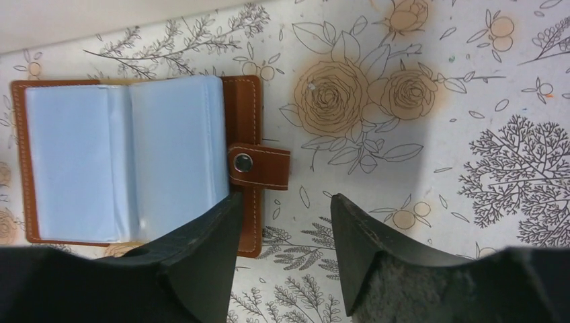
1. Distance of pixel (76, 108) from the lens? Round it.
The camera is 18 cm from pixel (76, 108).
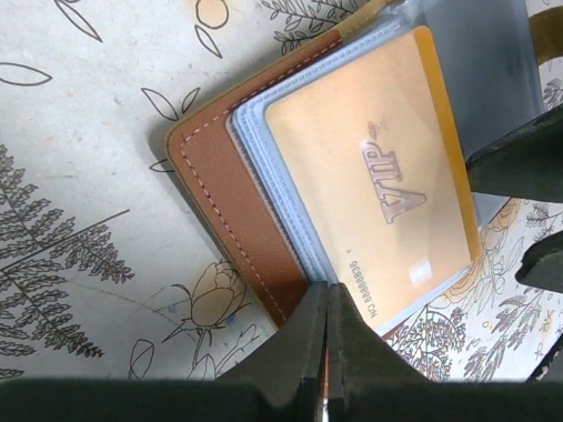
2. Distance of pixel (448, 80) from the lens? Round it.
The camera is 16 cm from pixel (448, 80).
